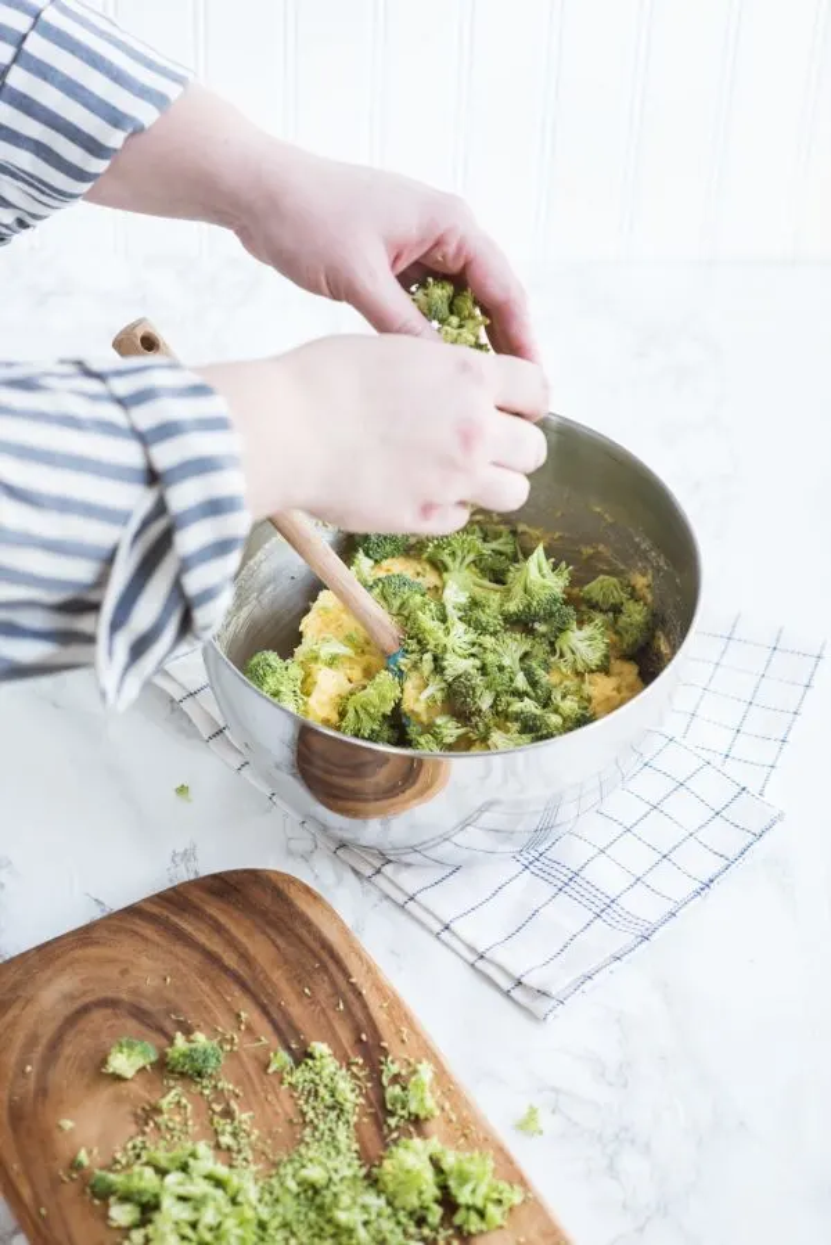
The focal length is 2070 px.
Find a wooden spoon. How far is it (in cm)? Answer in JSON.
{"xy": [292, 524], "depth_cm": 94.2}
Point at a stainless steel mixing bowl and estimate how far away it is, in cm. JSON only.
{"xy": [471, 787], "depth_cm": 88.5}
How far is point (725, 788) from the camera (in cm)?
101.3
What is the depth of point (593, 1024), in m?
0.920
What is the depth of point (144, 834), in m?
0.989
